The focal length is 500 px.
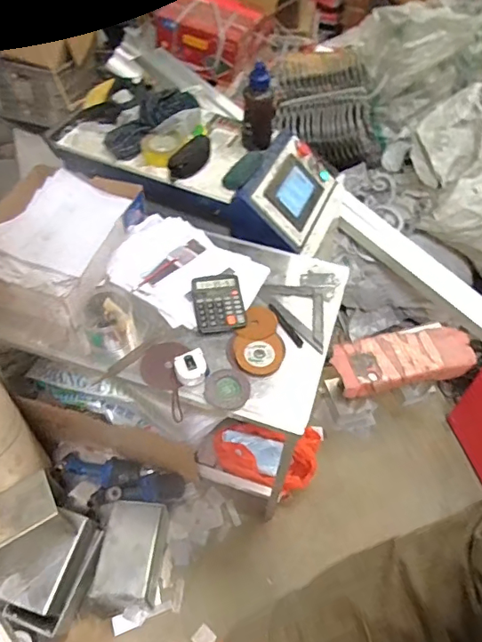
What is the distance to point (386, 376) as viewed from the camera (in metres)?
1.46

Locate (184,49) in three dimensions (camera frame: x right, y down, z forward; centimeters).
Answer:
(-22.7, -109.3, 201.6)

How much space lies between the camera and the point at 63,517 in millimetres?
1261

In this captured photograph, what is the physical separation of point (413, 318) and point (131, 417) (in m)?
1.07

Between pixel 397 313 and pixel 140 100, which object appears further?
pixel 397 313

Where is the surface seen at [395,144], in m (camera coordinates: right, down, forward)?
(0.560, -0.641, 1.820)

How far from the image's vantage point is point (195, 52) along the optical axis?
6.641 ft

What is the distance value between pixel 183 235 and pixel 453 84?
1.27 metres

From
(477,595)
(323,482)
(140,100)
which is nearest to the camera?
(477,595)

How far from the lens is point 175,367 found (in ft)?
3.43

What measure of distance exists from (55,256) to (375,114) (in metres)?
1.29

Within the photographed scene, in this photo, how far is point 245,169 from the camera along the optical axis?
134.0 cm

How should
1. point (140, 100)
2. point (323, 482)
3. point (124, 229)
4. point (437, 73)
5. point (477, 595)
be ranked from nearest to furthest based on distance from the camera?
point (477, 595) → point (124, 229) → point (140, 100) → point (323, 482) → point (437, 73)

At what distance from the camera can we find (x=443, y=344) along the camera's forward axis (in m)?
1.51

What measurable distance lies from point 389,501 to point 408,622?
1.31m

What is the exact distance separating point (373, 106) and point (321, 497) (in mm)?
1400

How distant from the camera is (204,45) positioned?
6.592 feet

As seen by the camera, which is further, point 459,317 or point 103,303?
point 459,317

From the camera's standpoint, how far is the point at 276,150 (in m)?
1.42

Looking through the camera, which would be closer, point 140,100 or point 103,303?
point 103,303

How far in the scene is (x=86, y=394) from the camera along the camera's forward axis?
1.42 meters

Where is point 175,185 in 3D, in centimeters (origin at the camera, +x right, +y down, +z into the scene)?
(-17.3, -36.0, 133.0)

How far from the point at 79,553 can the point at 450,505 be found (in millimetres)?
1094
